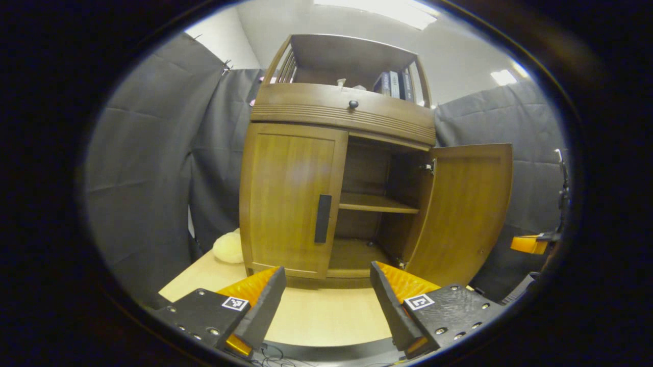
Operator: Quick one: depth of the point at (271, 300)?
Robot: about 3.7 inches
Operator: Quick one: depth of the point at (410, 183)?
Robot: about 23.4 inches
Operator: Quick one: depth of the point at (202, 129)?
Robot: about 31.6 inches
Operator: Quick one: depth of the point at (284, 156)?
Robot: about 17.2 inches
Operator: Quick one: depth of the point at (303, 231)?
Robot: about 18.5 inches
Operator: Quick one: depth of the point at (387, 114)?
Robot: about 17.3 inches
